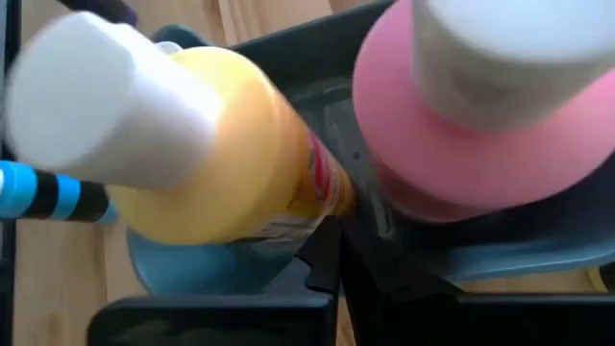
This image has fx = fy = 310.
Q: Range to point (585, 191) (mm)? Return JSON.
A: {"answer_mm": 117}
Q: Say whether the yellow bottle @ (226, 173) sits closer to the lens than point (60, 294) does. Return JSON.
A: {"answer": true}
Q: What's the distance to point (249, 128) from the camera position (mm)? Return JSON.
A: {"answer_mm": 67}
